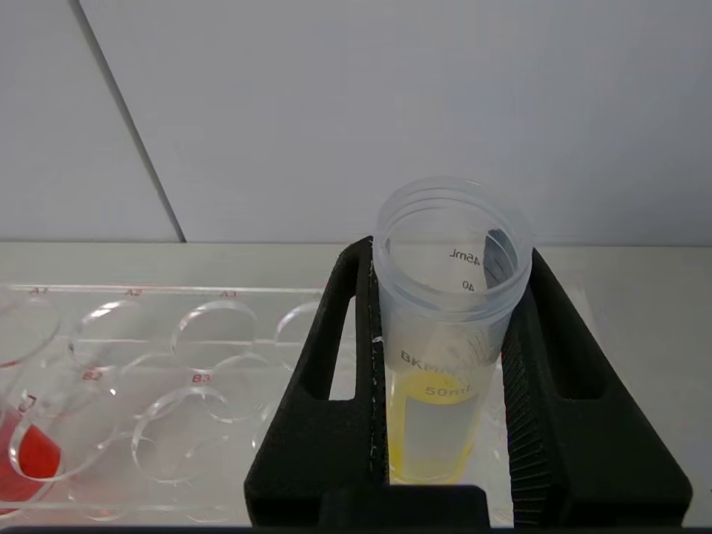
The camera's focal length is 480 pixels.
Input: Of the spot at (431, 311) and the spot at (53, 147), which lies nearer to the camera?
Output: The spot at (431, 311).
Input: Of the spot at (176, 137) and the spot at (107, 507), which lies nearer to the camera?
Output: The spot at (107, 507).
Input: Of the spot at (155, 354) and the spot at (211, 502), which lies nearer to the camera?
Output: The spot at (211, 502).
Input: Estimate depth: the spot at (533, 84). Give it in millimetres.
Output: 225 millimeters.
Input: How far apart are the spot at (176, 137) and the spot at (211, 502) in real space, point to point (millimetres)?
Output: 176 millimeters.
